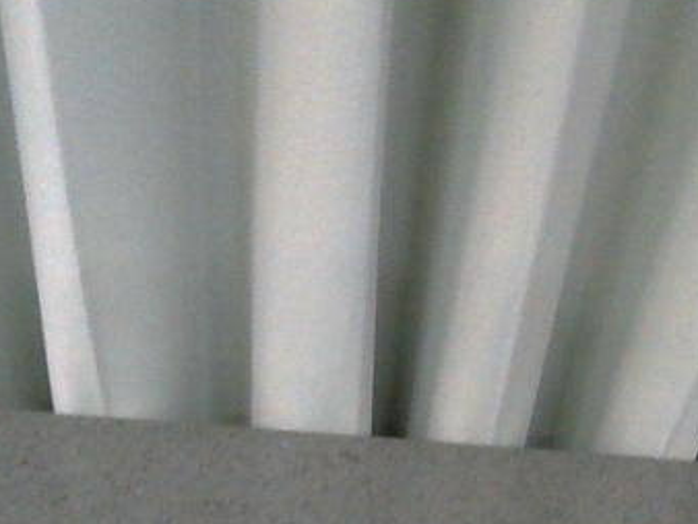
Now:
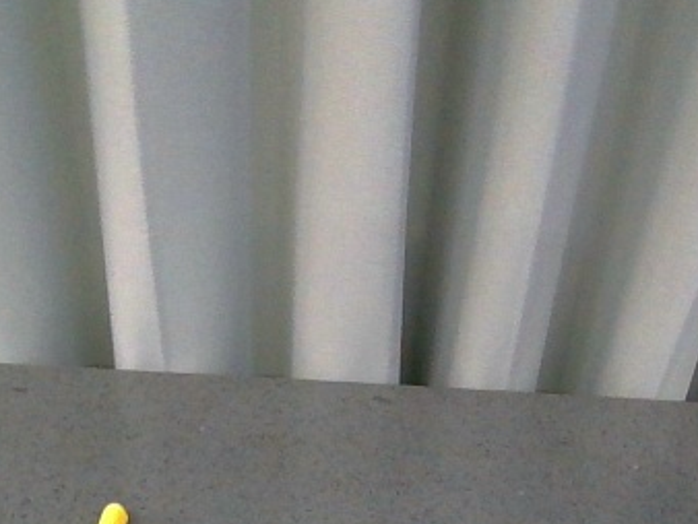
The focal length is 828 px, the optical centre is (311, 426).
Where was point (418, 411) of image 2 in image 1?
[389, 471]
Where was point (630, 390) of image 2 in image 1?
[634, 447]
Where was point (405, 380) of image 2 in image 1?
[378, 430]
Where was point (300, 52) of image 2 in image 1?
[253, 57]
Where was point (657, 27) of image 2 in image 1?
[675, 34]
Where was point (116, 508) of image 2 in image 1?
out of view
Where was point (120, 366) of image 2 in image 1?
[57, 409]
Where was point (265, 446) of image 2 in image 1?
[209, 514]
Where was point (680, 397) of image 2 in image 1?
[690, 455]
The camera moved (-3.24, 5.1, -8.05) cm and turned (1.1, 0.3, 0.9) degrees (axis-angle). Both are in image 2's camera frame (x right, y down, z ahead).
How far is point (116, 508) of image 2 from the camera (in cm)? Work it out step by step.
Match in image 1: out of view, so can't triangulate
Estimated depth ≈ 50.1 cm
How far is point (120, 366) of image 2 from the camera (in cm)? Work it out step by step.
Match in image 1: (57, 409)
Lens distortion: small
With the camera's turn undone = (57, 409) rotated by (-1.1, -0.3, -0.9) degrees = (52, 429)
Shift in x = 52 - 120 = -68 px
Pixels from centre = 52 - 311 = -259 px
Depth = (focal length * move right - pixels from centre * move ahead) / shift = (828 * (-3.24) - (-259) * (-8.05)) / (-68) = (-2682.72 - 2084.95) / (-68) = -4767.67 / (-68) = 70.1 cm
